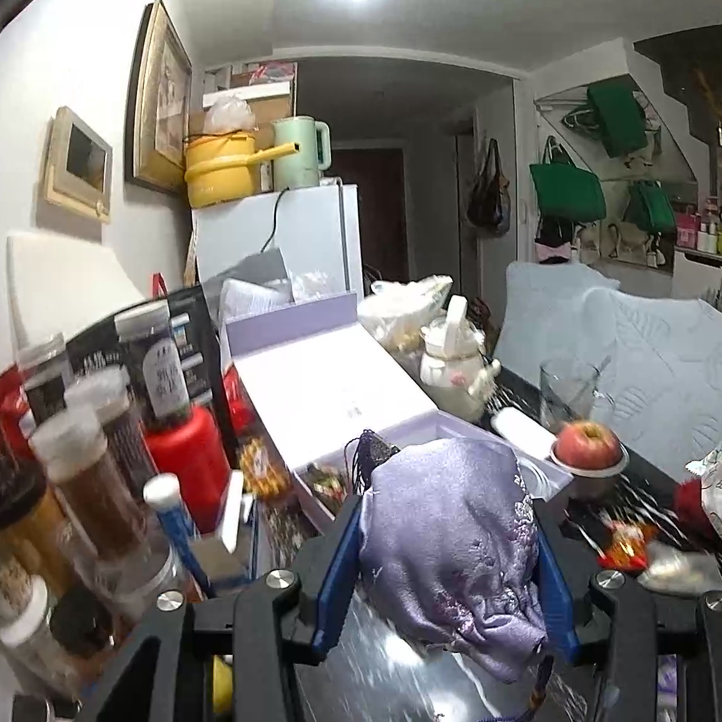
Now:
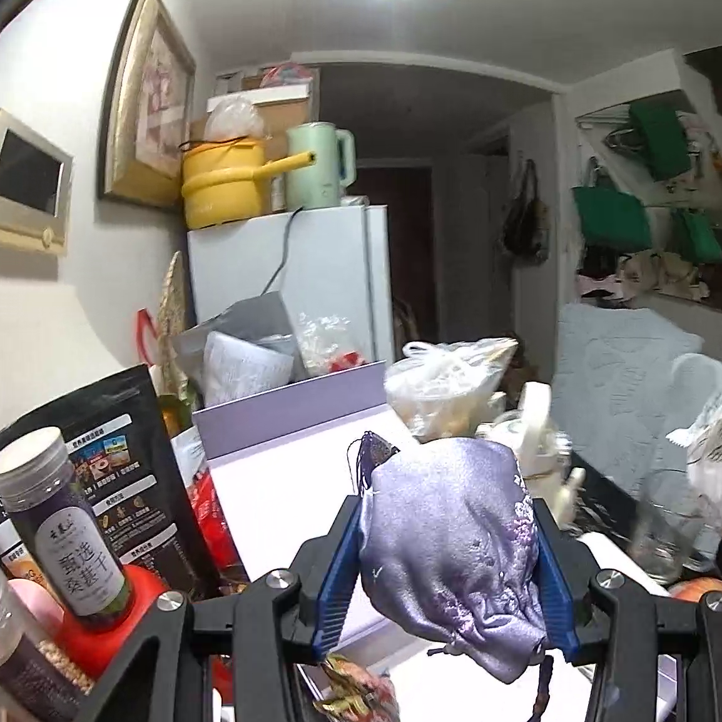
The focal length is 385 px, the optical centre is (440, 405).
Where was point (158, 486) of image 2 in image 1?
[203, 364]
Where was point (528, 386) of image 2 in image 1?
[452, 299]
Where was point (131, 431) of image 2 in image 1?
[188, 325]
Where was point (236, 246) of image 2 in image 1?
[233, 221]
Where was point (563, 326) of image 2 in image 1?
[510, 280]
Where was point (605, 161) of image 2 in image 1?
[563, 139]
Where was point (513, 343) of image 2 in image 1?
[450, 280]
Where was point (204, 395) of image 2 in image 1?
[221, 323]
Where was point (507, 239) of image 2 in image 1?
[470, 212]
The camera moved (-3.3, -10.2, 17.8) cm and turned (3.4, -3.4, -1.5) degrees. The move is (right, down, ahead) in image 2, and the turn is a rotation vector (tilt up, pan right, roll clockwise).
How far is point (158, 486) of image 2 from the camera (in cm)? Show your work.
In image 1: (203, 364)
Lens distortion: too large to triangulate
Estimated depth ≈ 25.2 cm
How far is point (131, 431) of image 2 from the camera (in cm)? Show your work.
In image 1: (188, 325)
Lens distortion: too large to triangulate
Estimated depth ≈ 23.5 cm
